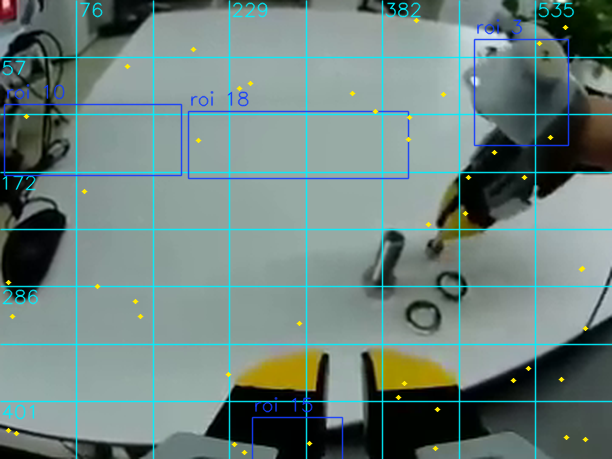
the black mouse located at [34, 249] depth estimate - 30.5 centimeters
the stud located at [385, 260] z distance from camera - 30.2 centimeters
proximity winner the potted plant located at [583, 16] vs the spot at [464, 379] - the spot at [464, 379]
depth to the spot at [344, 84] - 63.6 centimeters
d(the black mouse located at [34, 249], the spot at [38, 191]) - 13.4 centimeters
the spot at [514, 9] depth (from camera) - 77.3 centimeters
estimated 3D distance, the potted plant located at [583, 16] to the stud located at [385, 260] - 93.4 centimeters
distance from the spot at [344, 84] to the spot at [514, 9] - 65.4 centimeters
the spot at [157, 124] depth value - 50.1 centimeters
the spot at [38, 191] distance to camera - 39.0 centimeters
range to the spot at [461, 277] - 34.4 centimeters
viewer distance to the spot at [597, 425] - 22.6 centimeters
